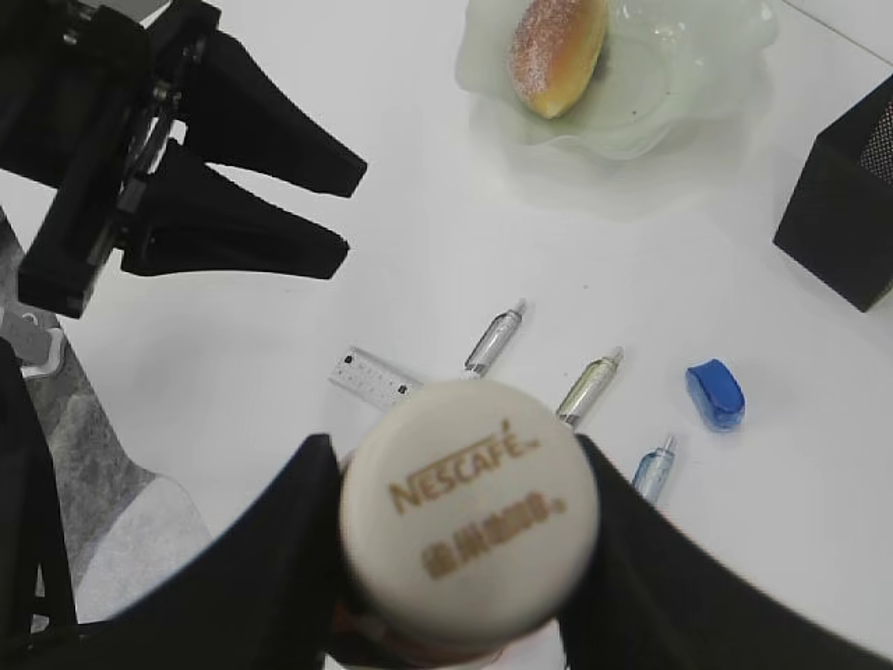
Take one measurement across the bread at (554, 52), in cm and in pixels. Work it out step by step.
Physical span: about 6.9 cm
Edges: (512, 40), (595, 65)
Span in the image = sqrt((595 - 512)^2 + (65 - 40)^2) = 87 px
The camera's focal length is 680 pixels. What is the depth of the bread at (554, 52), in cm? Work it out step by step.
Depth = focal length * physical span / span in the image = 680 * 6.9 / 87 = 53.9 cm
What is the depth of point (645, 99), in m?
0.539
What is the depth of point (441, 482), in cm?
8.5
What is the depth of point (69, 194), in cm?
22.5
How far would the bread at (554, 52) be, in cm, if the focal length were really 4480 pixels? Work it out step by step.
Depth = focal length * physical span / span in the image = 4480 * 6.9 / 87 = 355.3 cm
